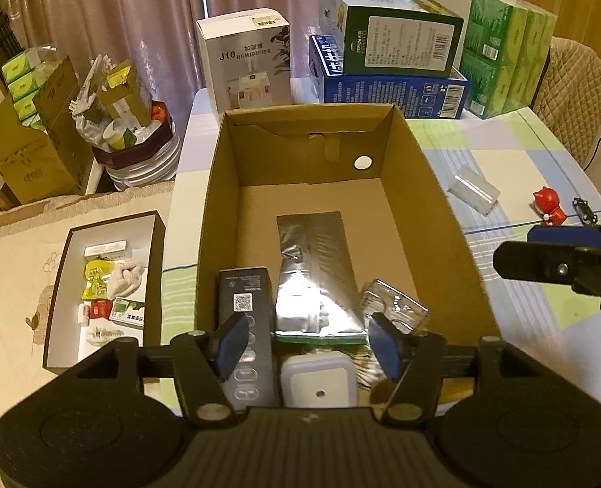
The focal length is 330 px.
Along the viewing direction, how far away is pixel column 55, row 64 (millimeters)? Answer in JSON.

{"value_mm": 777}

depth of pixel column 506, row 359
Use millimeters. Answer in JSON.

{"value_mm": 77}

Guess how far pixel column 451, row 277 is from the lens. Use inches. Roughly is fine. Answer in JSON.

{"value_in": 11}

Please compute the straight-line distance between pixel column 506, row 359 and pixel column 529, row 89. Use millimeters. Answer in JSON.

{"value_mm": 818}

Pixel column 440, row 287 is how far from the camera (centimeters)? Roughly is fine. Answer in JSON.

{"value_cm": 30}

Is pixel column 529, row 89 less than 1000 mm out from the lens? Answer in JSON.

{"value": true}

